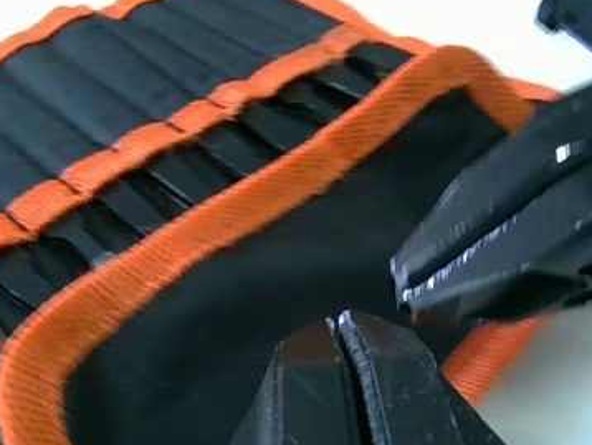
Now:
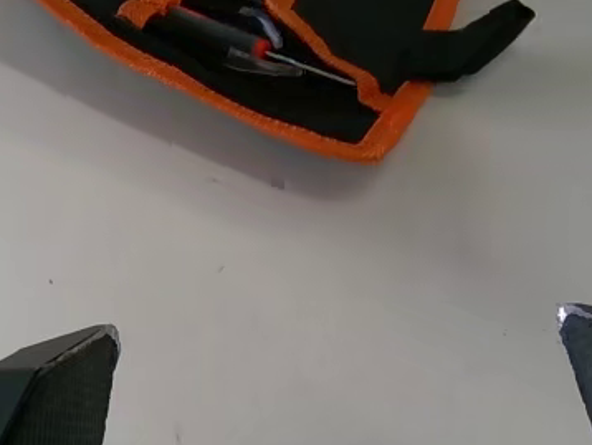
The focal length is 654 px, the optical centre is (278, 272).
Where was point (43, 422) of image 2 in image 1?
on the gripper
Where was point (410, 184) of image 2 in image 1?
out of view
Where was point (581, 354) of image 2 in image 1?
on the gripper
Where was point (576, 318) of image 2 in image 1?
on the gripper
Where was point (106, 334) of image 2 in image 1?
on the gripper
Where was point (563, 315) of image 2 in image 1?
on the gripper
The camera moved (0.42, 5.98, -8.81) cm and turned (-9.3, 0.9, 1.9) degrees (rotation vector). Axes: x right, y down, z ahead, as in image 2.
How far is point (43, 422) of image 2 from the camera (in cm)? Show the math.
Same point in image 1: it moves with the camera, so can't triangulate
Estimated depth ≈ 7.2 cm
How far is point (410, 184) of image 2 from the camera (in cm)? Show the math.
Same point in image 1: out of view, so can't triangulate
Estimated depth ≈ 20.5 cm
